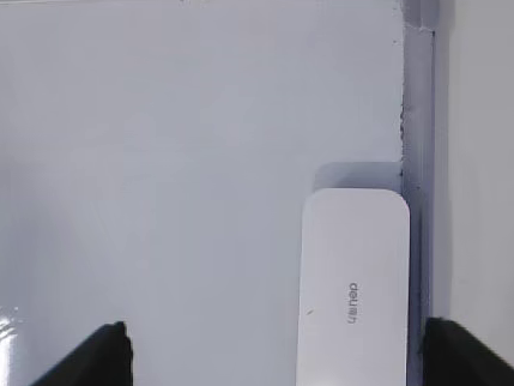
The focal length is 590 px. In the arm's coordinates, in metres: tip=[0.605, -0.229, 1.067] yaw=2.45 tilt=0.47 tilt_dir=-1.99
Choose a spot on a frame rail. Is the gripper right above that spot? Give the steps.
Frame rail: at (417, 150)
Going straight down, the gripper lands at: (317, 287)
Gap right in the picture ≈ 0.060 m
Gap up in the picture ≈ 0.082 m
Picture right, in the arm's axes = (cos(yaw), sin(yaw)) = (cos(2.45), sin(2.45)) = (-0.770, 0.638)
Picture up, in the arm's axes = (-sin(yaw), cos(yaw)) = (-0.638, -0.770)
Move = gap right · picture right + gap up · picture up = 0.060 · (-0.770, 0.638) + 0.082 · (-0.638, -0.770) = (-0.099, -0.025) m
Target = tip + move = (0.605, -0.229) + (-0.099, -0.025) = (0.506, -0.254) m
Distance to move = √((-0.099)² + (-0.025)²) = 0.102 m
Lined up (within 0.02 m)? 0.102 ≥ 0.02, so no
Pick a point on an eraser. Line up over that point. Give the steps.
Eraser: at (355, 305)
Going straight down, the gripper lands at: (317, 287)
Gap right in the picture ≈ 0.021 m
Gap up in the picture ≈ -0.010 m
Picture right, in the arm's axes = (cos(yaw), sin(yaw)) = (cos(2.45), sin(2.45)) = (-0.770, 0.638)
Picture up, in the arm's axes = (-sin(yaw), cos(yaw)) = (-0.638, -0.770)
Move = gap right · picture right + gap up · picture up = 0.021 · (-0.770, 0.638) + (-0.010) · (-0.638, -0.770) = (-0.010, 0.021) m
Target = tip + move = (0.605, -0.229) + (-0.010, 0.021) = (0.595, -0.208) m
Distance to move = √((-0.010)² + 0.021²) = 0.023 m
Lined up before the move (within 0.02 m)? 0.023 ≥ 0.02, so no
